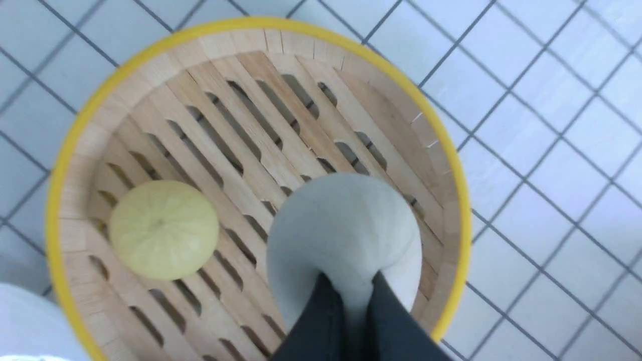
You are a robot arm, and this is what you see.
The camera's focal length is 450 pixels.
Tell me the distance from the viewpoint to the spot at (503, 17). Give it in inches.
12.8 inches
How far into the scene is the spot at (205, 243), counting from the camera? Give it in inches.
10.0 inches
How far is the spot at (326, 332) away from the spot at (563, 320)? Give it in inches.
11.4 inches
What is the depth value of the spot at (125, 31)? Give it in inches.
12.2 inches
